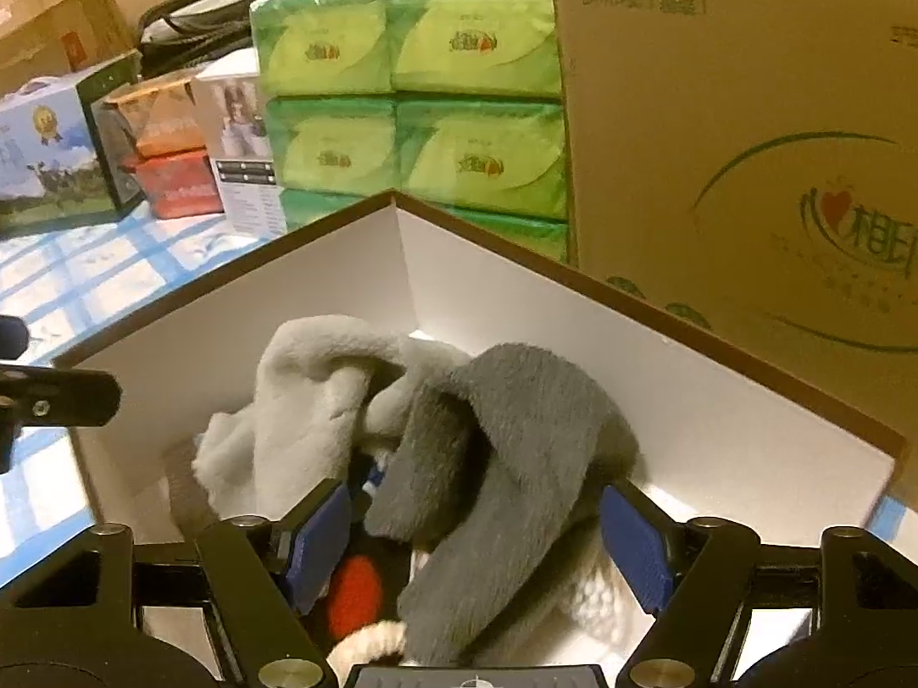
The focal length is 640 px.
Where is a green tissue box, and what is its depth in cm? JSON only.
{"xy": [479, 153], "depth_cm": 43.1}
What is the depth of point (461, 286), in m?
0.404
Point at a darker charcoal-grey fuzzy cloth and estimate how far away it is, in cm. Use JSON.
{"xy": [503, 463], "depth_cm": 25.4}
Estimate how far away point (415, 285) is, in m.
0.454
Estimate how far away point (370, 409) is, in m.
0.329
